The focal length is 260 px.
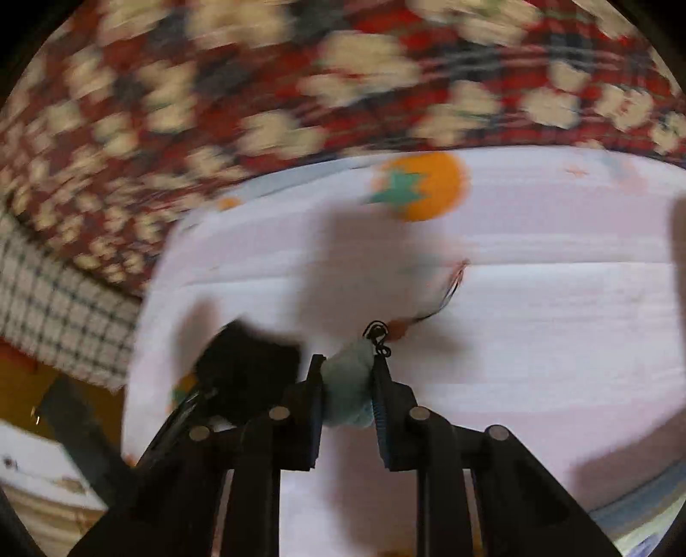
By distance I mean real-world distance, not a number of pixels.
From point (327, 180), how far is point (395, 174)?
8.4cm

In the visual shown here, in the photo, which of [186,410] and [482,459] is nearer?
[482,459]

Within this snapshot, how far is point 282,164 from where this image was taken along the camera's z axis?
0.257 meters

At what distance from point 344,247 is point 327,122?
0.122 metres

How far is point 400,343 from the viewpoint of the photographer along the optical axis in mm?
189

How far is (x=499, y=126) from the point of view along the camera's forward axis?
0.179 m

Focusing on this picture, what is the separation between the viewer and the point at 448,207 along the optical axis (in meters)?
0.218

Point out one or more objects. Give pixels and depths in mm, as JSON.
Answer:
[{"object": "white persimmon-print cloth", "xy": [536, 364], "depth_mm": 140}, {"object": "pale blue plush charm", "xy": [348, 388], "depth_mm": 107}]

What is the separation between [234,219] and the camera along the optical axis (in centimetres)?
34.9

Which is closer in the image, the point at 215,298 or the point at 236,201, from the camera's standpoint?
the point at 215,298

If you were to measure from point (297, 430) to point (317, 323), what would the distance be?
0.504 ft

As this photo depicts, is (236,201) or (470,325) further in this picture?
(236,201)

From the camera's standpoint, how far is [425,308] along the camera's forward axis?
0.630 feet

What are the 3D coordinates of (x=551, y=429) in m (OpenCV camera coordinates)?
(0.137, 0.090, 0.118)

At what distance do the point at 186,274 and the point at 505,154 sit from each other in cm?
45.9

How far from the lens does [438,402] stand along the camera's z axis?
0.161m

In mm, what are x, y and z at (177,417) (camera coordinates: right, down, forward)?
(-118, 86, 143)

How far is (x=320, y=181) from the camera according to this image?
11.67 inches
